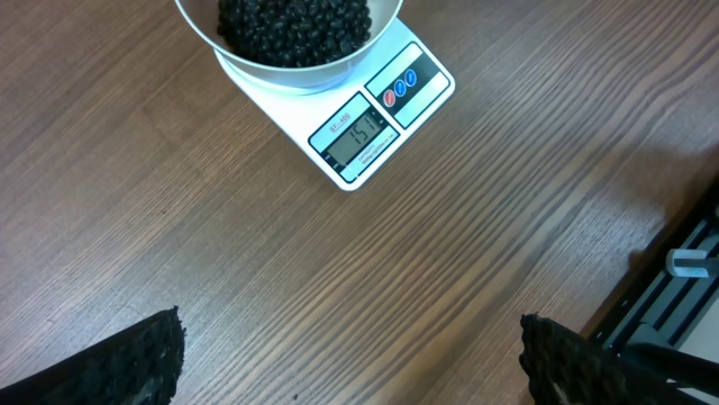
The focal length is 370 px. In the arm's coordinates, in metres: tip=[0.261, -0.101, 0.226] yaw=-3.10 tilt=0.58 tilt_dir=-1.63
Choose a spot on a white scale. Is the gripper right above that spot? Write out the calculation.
White scale: at (351, 123)
Where the gripper would land: (343, 271)
Error right in the image ≈ 0.006 m
Error up in the image ≈ 0.133 m
Image right, in the arm's axes = (cos(yaw), sin(yaw)) = (cos(-3.10), sin(-3.10)) = (-0.999, -0.042)
Image up, in the arm's axes = (-sin(yaw), cos(yaw)) = (0.042, -0.999)
Move = error right * image right + error up * image up = 0.006 * (-0.999, -0.042) + 0.133 * (0.042, -0.999) = (0.000, -0.133) m
New position = tip + move = (0.261, -0.101) + (0.000, -0.133) = (0.261, -0.234) m
Distance to move = sqrt(0.000^2 + (-0.133)^2) = 0.133 m
Lined up (within 0.02 m)? 0.133 >= 0.02, so no
